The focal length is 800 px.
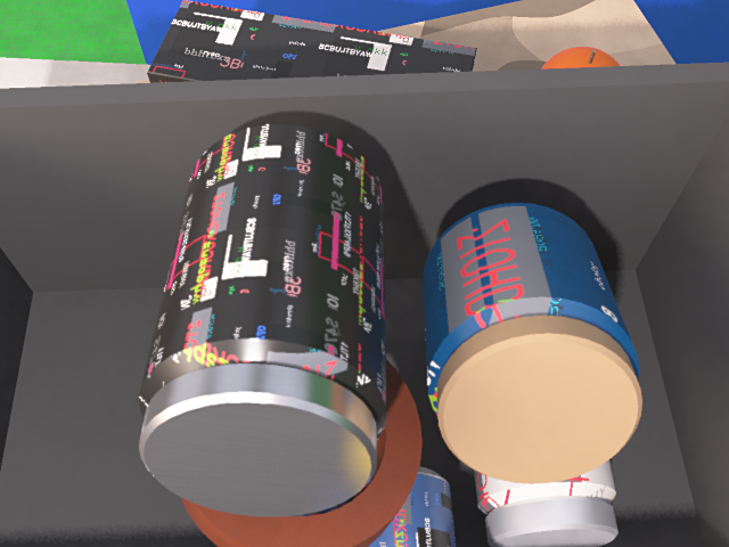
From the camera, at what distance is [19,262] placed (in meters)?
0.463

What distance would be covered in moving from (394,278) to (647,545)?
205 millimetres

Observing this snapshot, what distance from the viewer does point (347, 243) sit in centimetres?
29.8

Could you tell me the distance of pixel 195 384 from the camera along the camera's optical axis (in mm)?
249

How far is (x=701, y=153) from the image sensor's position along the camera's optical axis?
405 millimetres

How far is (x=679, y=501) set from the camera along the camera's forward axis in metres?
0.433

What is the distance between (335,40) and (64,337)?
25.3 centimetres

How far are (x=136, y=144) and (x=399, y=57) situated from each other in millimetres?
203

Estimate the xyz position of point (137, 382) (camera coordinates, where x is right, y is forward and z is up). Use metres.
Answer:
(-0.133, 0.465, -0.064)

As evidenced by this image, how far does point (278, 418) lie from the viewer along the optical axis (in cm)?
25.0

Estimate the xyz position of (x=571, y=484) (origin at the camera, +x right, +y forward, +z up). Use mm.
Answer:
(95, 371, -97)

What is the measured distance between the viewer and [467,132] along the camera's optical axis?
38.2cm

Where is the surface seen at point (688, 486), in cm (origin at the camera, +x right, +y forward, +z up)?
(17.5, 43.7, -11.5)

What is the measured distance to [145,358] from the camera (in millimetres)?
472

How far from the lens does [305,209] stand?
0.297m

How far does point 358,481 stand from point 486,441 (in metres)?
0.060

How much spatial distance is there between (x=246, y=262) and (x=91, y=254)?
0.218 m

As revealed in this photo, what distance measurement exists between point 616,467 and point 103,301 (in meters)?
0.317
